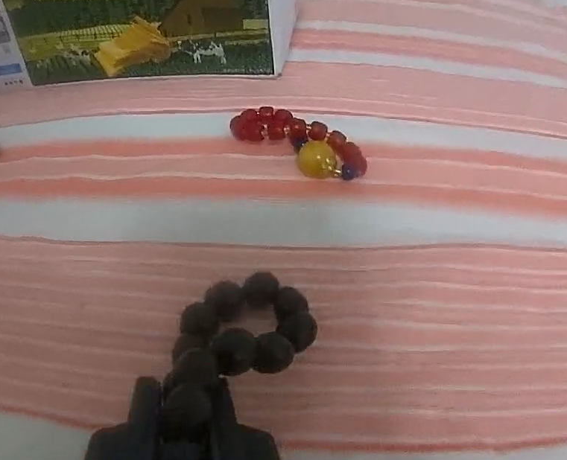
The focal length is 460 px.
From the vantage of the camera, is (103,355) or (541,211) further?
(541,211)

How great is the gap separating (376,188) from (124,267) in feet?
0.375

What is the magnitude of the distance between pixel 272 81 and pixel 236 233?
14.4cm

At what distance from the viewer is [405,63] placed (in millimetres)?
318

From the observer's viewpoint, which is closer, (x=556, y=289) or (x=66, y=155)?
(x=556, y=289)

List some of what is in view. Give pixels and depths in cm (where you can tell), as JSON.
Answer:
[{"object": "yellow bead", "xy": [317, 161], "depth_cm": 20.4}, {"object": "black bead bracelet", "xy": [252, 327]}]

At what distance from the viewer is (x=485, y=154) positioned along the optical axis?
0.758 ft

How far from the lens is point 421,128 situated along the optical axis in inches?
9.72

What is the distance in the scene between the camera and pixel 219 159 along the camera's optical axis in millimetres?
219

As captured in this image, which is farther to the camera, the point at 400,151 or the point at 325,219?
the point at 400,151

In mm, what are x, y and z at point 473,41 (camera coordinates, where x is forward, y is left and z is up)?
(375, -184, 174)

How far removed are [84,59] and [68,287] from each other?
199 mm

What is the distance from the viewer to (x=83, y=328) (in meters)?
0.143

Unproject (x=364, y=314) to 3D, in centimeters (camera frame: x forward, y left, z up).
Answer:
(15.2, -2.8, -2.8)

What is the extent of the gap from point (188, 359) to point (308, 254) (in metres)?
0.070

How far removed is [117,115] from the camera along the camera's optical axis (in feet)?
0.841

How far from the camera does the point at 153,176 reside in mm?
209

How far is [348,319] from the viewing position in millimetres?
150
